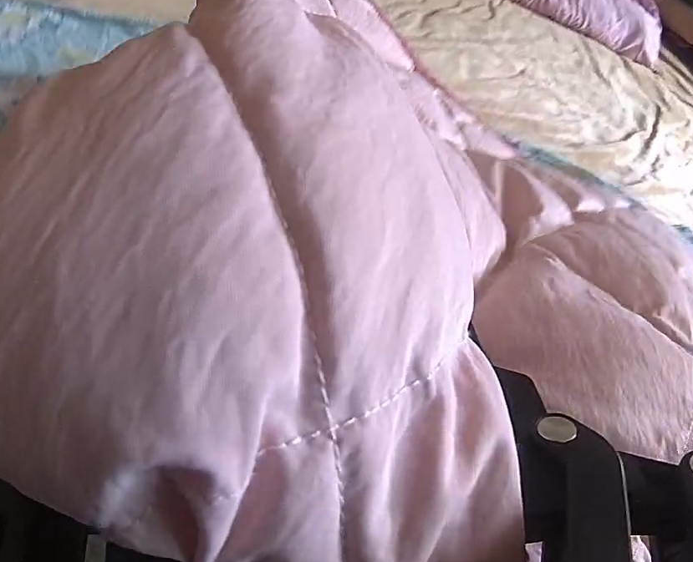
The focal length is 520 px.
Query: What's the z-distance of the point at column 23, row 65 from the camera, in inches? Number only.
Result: 12.5
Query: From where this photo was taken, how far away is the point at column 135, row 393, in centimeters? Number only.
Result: 5.8
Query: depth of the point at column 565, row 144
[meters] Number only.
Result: 0.520
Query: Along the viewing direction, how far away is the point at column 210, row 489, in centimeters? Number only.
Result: 5.9
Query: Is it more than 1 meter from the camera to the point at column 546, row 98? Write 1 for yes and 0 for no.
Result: 0
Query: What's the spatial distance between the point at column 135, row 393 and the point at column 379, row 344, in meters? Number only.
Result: 0.033
